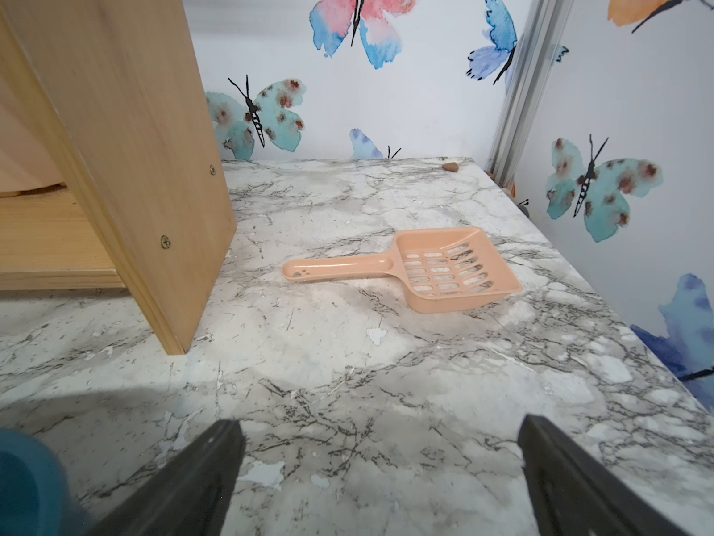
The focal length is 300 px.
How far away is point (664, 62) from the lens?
260 millimetres

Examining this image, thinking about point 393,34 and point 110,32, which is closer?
point 110,32

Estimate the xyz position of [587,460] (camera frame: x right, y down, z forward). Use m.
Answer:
(0.056, 0.044, 0.070)

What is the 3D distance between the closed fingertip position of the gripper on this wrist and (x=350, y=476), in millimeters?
88

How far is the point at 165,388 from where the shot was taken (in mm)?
197

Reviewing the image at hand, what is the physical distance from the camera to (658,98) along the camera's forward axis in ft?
0.88

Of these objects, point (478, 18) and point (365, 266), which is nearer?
point (365, 266)

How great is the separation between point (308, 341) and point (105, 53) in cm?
18.4

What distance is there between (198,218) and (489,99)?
0.44 metres

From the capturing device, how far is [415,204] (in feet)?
1.24

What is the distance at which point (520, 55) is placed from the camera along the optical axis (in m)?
0.41

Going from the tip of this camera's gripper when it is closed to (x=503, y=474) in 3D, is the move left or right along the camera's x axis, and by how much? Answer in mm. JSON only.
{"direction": "right", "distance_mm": 77}

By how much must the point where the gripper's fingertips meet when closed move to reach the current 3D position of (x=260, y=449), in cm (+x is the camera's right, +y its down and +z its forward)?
(-5.9, 4.5, 7.8)

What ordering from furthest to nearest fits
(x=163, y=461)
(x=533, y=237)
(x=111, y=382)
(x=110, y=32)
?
(x=533, y=237) → (x=111, y=382) → (x=163, y=461) → (x=110, y=32)

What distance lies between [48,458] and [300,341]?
134 mm

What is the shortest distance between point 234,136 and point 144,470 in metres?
0.41

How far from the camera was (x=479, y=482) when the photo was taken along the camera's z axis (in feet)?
0.54

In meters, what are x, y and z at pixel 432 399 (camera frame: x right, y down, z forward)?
(0.050, 0.081, 0.196)

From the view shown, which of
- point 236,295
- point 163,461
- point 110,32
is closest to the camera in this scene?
point 110,32

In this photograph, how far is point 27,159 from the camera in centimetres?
19.6

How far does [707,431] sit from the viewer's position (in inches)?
7.28

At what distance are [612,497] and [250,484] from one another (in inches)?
6.30

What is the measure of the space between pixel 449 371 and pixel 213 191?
235mm

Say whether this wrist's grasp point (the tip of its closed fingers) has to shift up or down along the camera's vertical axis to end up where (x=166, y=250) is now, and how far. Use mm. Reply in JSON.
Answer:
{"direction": "up", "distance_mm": 60}

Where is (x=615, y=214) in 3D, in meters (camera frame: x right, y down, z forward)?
(0.284, -0.055, 0.315)

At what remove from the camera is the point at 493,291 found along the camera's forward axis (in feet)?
0.78

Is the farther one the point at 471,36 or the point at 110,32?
the point at 471,36
